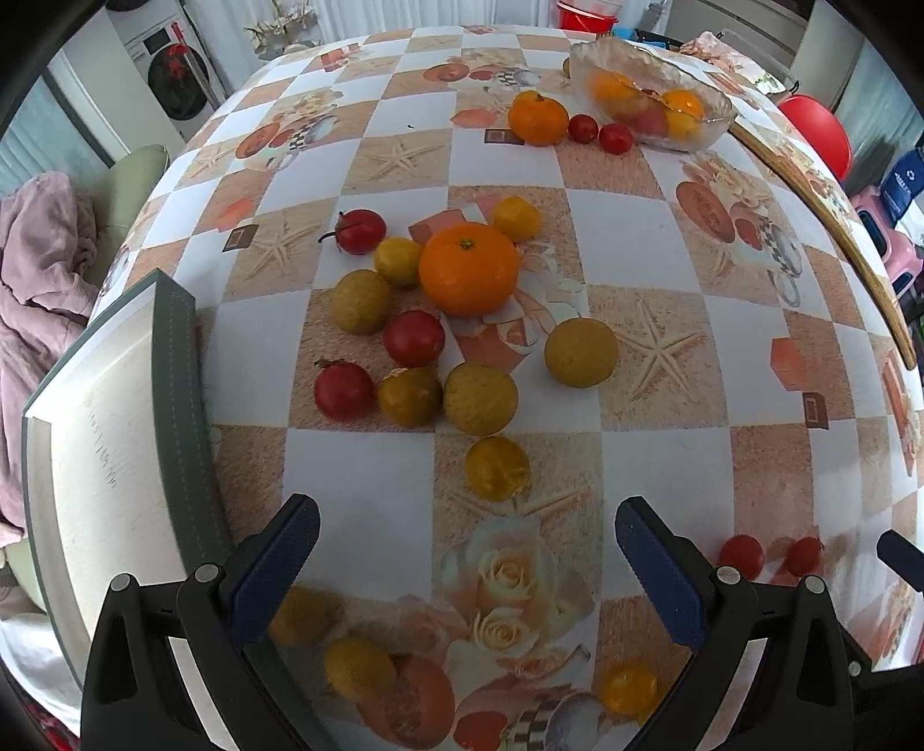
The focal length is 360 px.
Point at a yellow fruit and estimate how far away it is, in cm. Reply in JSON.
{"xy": [498, 467], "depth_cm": 11.1}
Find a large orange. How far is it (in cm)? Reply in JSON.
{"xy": [468, 267], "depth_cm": 12.0}
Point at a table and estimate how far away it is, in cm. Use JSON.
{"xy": [370, 509], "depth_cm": 12.5}
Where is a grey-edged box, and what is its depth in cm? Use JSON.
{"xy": [174, 359], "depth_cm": 11.8}
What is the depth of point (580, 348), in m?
0.116
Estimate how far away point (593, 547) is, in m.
0.117
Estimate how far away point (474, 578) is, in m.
0.116
